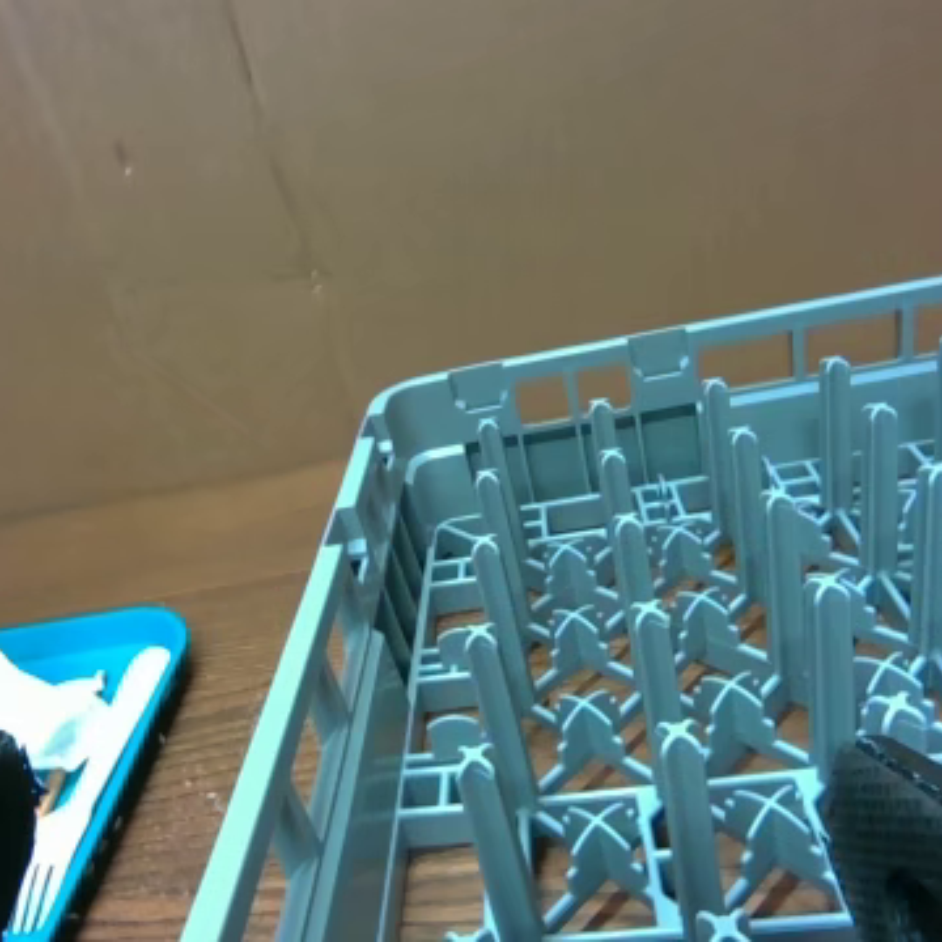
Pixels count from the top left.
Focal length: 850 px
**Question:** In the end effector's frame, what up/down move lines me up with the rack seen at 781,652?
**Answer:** down 12.8cm

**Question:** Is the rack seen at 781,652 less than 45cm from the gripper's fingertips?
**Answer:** yes

